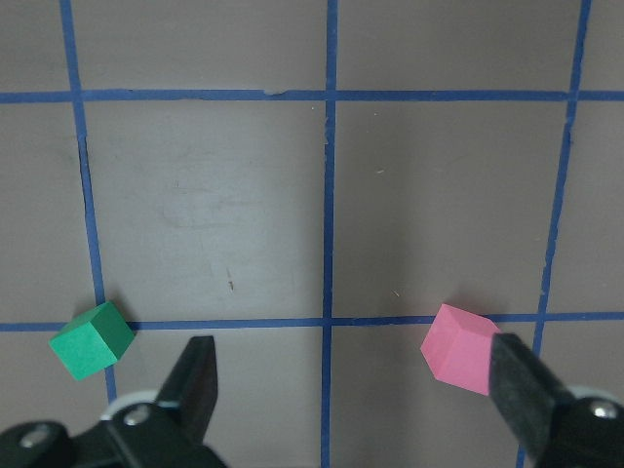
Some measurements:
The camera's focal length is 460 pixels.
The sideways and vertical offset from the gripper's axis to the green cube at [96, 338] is 23.1 cm to the left and 11.8 cm down.
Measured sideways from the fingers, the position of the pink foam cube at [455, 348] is 11.5 cm to the right.
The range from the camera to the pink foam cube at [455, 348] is 44.4 cm.
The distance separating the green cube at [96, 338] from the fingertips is 36.1 cm.
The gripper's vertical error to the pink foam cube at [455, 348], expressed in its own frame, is 13.1 cm down.
